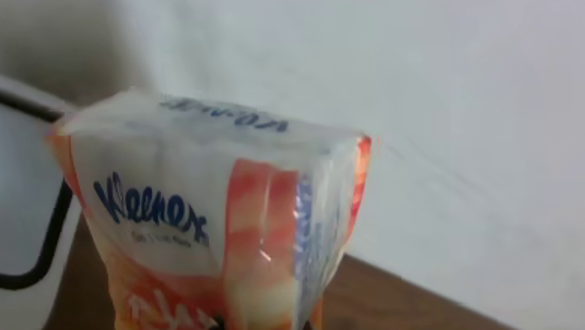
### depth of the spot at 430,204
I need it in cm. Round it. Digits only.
41

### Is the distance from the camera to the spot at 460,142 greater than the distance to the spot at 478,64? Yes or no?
yes

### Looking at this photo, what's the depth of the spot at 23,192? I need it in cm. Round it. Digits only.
21

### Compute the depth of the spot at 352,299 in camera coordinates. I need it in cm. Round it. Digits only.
48

